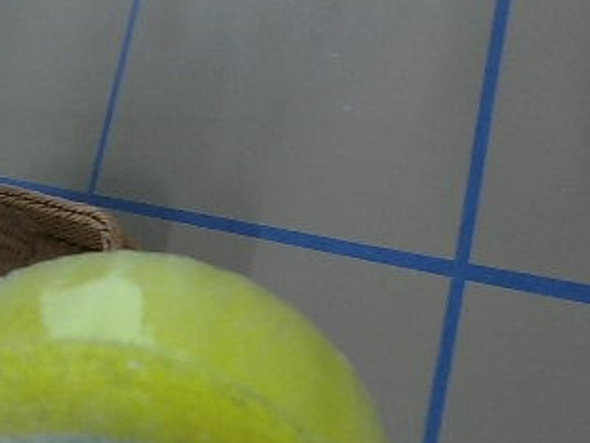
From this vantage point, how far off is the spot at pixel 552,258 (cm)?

50.3 cm

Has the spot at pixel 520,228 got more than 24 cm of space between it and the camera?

yes

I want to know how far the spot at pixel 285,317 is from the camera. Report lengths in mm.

147 mm

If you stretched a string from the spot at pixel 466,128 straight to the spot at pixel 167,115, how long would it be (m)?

0.324 m

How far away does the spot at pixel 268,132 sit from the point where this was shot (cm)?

69.7 cm

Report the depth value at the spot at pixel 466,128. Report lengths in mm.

561 mm

